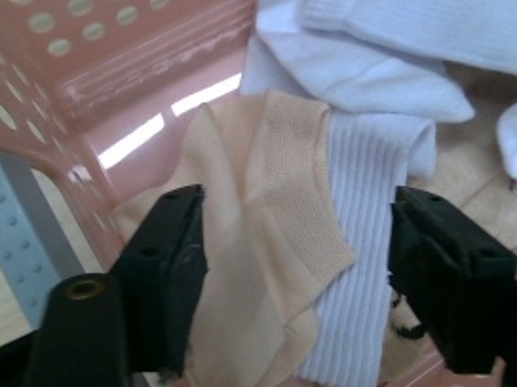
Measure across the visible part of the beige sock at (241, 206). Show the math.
True span ≈ 10.1 cm
Edge pixels: (198, 112), (307, 350)
Span in the image = √((307 − 198)² + (350 − 112)²) = 262 px
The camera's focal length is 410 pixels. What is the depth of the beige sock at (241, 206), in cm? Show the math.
Distance = focal length × true span / span in the image = 410 × 10.1 / 262 = 15.8 cm
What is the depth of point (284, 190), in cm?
15.2
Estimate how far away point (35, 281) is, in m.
0.089
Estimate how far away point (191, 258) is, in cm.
8.6
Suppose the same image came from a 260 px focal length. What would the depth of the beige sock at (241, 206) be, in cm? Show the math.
Distance = focal length × true span / span in the image = 260 × 10.1 / 262 = 10.0 cm
